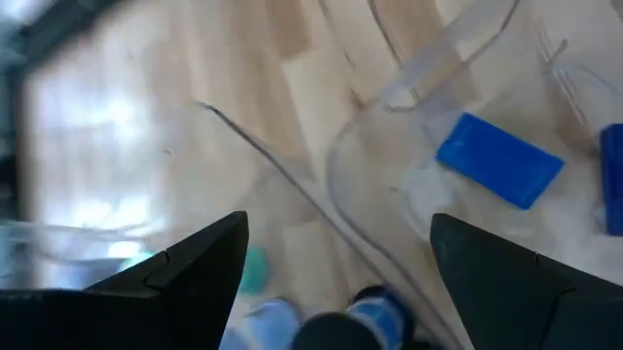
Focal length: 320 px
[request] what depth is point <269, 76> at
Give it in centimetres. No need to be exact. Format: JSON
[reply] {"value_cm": 30}
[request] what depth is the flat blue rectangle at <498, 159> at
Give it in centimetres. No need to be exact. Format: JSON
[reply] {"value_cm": 20}
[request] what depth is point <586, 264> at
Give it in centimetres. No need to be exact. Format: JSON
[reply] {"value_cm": 18}
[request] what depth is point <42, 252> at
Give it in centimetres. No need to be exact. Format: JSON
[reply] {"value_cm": 41}
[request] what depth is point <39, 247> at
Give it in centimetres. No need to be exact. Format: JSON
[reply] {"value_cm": 41}
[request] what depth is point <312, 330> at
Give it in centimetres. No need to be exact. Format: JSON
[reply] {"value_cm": 14}
